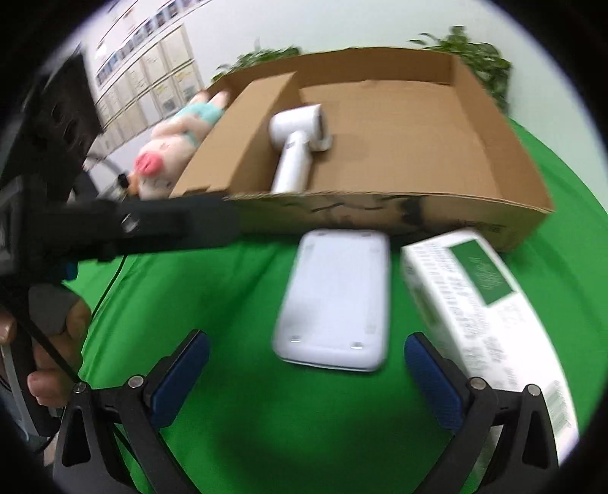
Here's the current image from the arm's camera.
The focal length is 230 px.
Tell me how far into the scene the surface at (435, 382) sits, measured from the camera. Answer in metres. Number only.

0.072

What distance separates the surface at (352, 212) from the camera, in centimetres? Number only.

15.7

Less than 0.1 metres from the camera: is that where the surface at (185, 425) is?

no

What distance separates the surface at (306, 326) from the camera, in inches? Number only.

5.0

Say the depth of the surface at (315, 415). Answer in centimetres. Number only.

12.2

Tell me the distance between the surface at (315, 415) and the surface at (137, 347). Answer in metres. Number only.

0.178

